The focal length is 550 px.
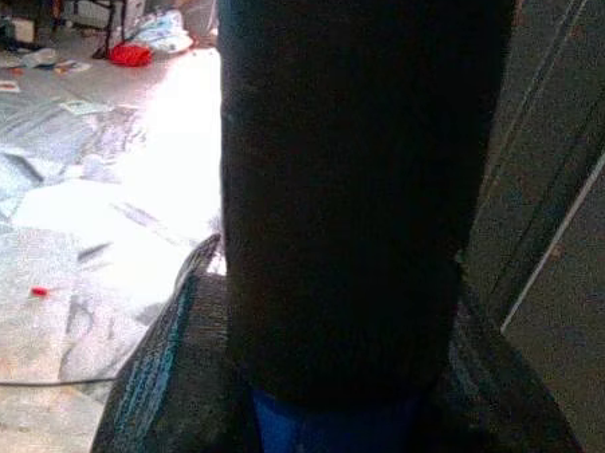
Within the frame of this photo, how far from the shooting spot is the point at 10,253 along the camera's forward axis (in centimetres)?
132.1

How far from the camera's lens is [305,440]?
6.1cm

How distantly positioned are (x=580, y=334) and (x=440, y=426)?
48.0 cm

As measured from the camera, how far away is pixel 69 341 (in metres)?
1.141

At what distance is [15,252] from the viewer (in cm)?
133.2

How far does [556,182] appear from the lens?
0.450 metres

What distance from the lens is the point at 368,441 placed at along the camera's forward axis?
0.202 ft

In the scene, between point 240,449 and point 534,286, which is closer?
point 240,449

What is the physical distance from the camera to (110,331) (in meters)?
1.192

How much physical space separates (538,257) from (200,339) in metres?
0.475

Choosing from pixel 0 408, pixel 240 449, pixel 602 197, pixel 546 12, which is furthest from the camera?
pixel 0 408

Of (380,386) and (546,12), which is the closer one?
(380,386)

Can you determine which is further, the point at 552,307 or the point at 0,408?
the point at 0,408

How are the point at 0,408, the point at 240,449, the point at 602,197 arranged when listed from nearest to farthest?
the point at 240,449 → the point at 602,197 → the point at 0,408

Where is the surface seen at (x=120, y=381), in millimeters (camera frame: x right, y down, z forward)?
(-22, 19, 64)

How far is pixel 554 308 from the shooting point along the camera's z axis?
0.487m

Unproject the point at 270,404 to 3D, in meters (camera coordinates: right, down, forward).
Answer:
(-0.004, 0.020, 0.061)

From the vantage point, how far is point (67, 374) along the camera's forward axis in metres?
1.069

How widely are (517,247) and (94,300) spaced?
3.429 feet

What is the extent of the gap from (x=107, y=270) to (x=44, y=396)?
409mm

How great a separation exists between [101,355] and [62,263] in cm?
33.1

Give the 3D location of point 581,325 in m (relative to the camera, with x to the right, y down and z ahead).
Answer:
(0.236, 0.083, 0.479)
